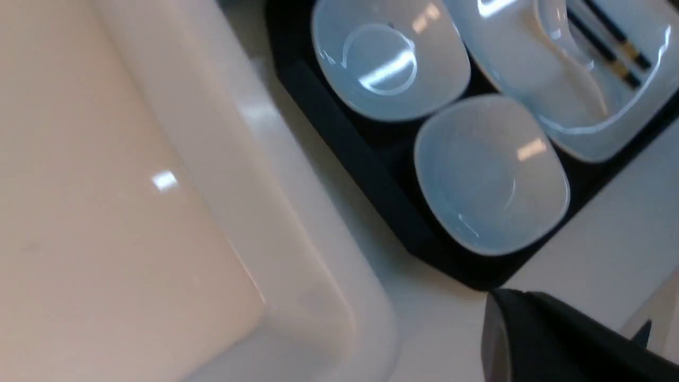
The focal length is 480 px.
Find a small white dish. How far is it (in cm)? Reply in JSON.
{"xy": [491, 175], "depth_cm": 38.6}
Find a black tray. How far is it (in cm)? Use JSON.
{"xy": [371, 145], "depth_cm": 36.5}
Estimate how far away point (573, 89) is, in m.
0.43
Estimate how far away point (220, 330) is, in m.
0.31
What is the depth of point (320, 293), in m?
0.21
